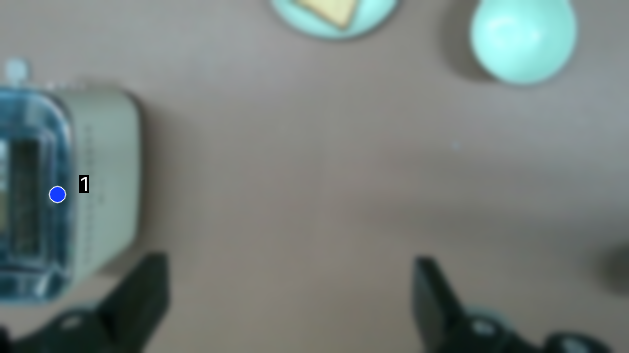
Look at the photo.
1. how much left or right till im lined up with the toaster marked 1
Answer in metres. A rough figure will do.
Probably 0.28m left.
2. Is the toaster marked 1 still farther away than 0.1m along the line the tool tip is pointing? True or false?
true
